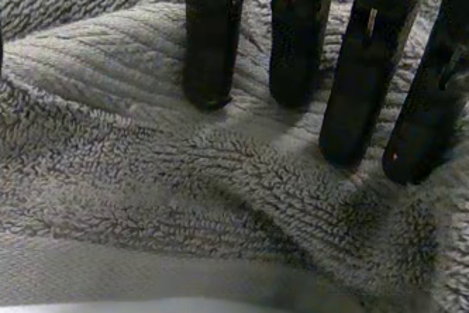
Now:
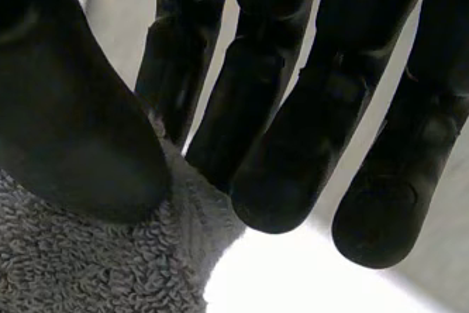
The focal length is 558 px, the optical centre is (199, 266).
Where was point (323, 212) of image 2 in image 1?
out of view
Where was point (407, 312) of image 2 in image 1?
out of view
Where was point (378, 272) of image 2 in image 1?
out of view
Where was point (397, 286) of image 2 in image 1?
out of view
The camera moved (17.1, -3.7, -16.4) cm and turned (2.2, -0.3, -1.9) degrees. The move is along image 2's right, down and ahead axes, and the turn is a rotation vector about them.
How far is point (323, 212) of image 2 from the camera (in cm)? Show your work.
Match in image 1: out of view, so can't triangulate
Depth ≈ 71.9 cm
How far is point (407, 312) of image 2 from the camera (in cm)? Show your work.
Match in image 1: out of view, so can't triangulate
Depth ≈ 62.0 cm
